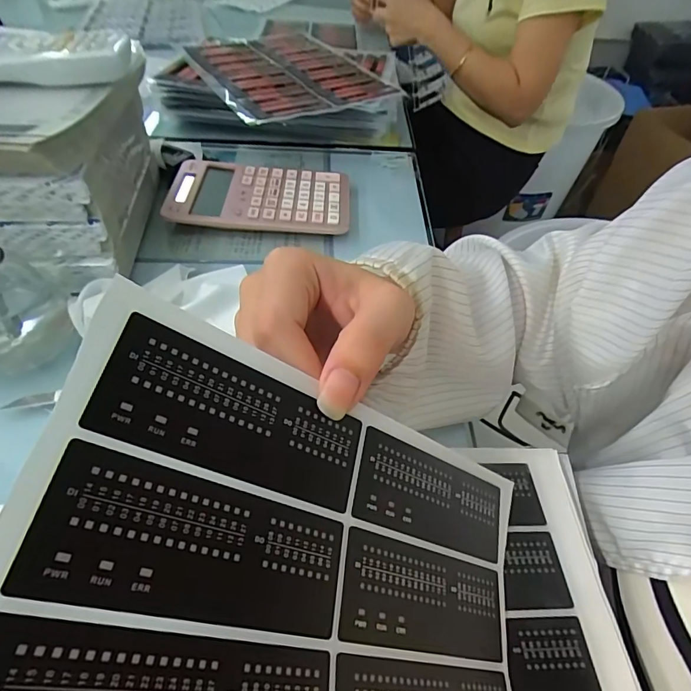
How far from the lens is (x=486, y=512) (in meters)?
0.220

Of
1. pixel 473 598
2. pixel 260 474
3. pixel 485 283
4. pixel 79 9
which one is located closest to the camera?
pixel 260 474

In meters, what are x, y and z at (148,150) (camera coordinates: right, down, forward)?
(-0.200, -0.199, 0.462)

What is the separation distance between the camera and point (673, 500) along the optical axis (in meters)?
0.208

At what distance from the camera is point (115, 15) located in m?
0.854

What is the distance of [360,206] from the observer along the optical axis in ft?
1.633

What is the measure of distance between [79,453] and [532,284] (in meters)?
0.305

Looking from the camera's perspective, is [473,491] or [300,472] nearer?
[300,472]

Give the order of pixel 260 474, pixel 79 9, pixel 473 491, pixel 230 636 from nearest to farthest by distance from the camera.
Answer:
pixel 230 636
pixel 260 474
pixel 473 491
pixel 79 9

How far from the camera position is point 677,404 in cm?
23.0

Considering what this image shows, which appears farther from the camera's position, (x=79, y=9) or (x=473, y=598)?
(x=79, y=9)

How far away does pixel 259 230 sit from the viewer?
436mm

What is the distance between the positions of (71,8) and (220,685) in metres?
1.263

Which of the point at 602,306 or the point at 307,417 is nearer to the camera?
the point at 307,417

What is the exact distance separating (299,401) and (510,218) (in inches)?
54.25

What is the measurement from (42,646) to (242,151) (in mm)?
546

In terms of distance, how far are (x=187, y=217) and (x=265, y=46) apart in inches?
15.06

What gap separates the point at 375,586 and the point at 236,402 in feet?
0.278

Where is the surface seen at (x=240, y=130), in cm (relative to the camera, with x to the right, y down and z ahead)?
(-12.6, -25.9, 54.7)

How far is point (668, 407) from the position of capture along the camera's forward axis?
235mm

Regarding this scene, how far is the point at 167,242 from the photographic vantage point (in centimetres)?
43.1

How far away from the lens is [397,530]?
18.1cm

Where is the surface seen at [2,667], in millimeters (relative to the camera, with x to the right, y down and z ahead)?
(-71, 66, 93)
